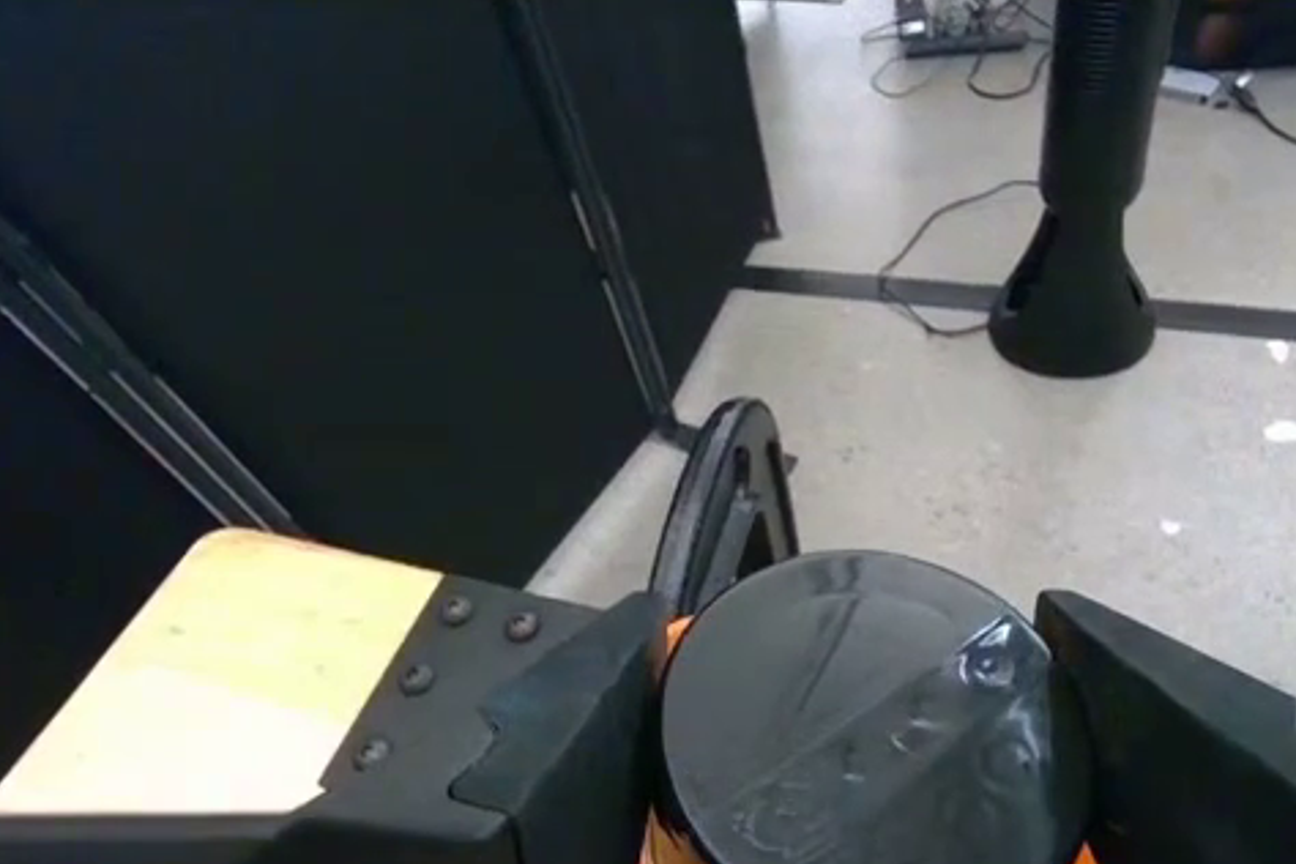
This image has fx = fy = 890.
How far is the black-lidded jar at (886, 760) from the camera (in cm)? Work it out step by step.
Real size ~ 4.3 cm
Opposite edges: (663, 760), (1089, 760)
Apparent size = 1089 - 663 = 426 px
Depth = focal length * real size / apparent size = 890 * 4.3 / 426 = 9.0 cm
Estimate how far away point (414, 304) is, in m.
0.913
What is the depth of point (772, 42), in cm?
221.4
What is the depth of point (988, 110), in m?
1.869
